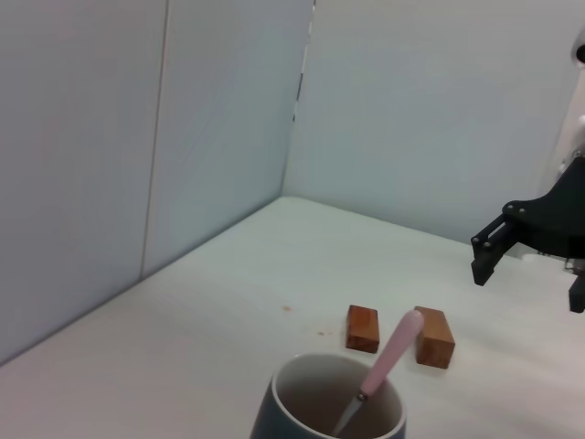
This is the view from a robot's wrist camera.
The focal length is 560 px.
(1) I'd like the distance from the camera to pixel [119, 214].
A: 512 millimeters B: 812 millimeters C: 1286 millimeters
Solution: A: 512 millimeters
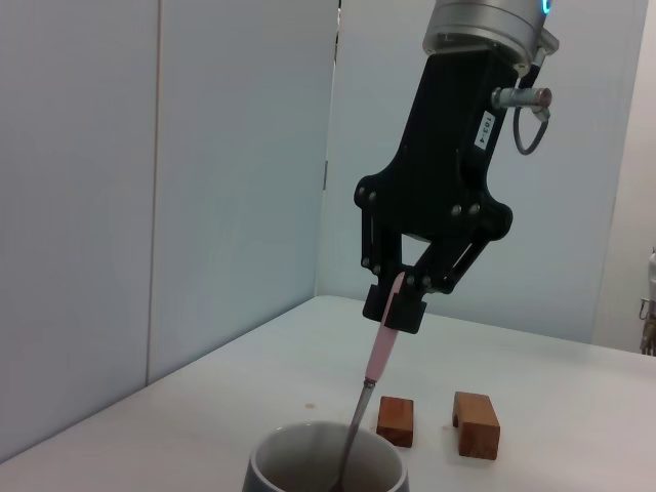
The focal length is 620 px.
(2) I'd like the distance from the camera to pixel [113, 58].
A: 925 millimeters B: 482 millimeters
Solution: B: 482 millimeters
